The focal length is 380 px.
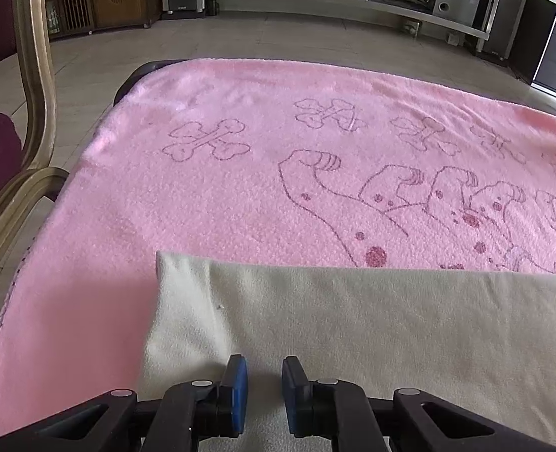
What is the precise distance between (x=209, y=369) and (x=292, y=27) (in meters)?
2.022

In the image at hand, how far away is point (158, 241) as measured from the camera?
0.215m

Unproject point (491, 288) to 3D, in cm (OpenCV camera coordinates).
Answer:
(13.4, 3.5, 20.5)

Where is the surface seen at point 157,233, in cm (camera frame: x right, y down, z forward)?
(-7.3, 0.3, 21.9)

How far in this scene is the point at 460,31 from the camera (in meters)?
1.806

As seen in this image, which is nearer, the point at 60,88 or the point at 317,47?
the point at 60,88

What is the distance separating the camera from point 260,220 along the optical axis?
0.759ft

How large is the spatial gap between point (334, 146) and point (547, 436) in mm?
256

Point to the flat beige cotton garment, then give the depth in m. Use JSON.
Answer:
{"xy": [415, 327], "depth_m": 0.184}

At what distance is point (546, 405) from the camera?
0.151 metres

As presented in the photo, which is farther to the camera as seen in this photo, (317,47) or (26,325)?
(317,47)

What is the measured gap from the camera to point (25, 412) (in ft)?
0.440

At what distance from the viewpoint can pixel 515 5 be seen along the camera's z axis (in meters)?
1.629

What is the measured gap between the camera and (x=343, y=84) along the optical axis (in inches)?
15.16

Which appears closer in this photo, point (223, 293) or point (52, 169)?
point (223, 293)

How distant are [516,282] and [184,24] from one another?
6.817 ft

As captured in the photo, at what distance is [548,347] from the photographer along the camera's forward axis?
17.7 centimetres

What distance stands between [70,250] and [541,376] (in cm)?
29.4
